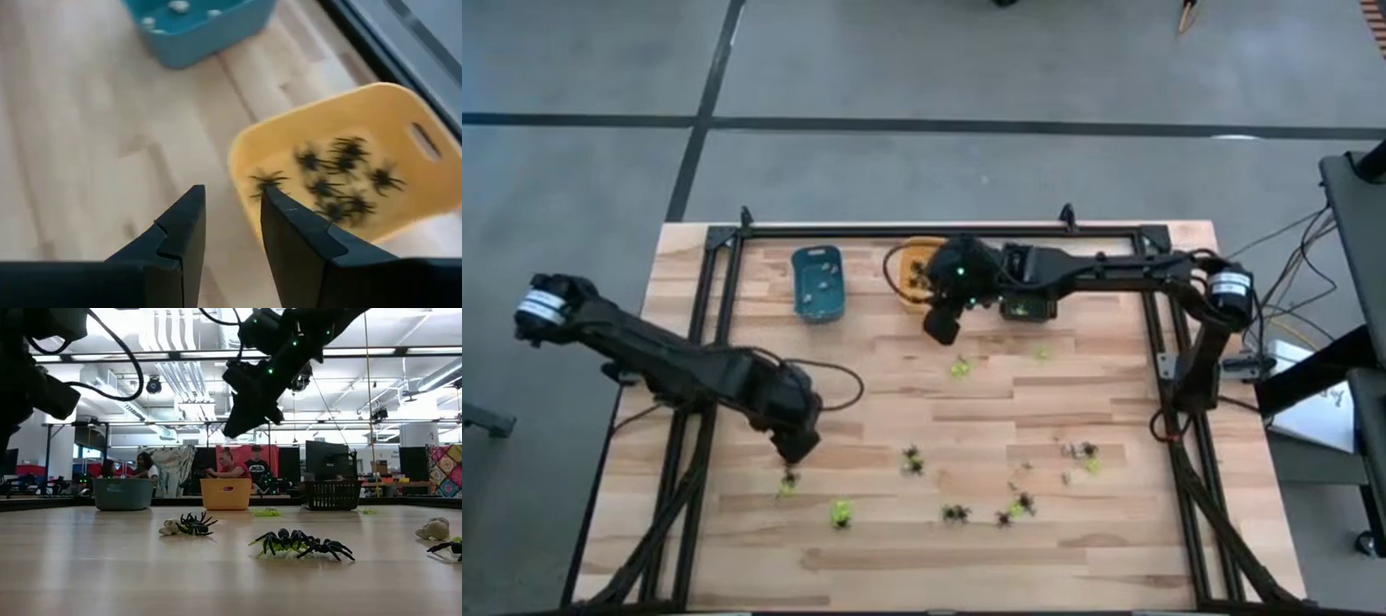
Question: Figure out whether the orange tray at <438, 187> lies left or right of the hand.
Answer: right

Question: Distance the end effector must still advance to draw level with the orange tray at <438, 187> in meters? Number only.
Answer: 0.094

